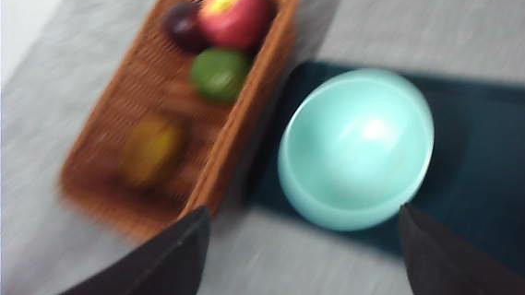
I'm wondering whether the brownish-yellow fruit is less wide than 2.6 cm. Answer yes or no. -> No.
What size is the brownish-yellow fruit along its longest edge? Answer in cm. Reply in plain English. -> close to 8.1 cm
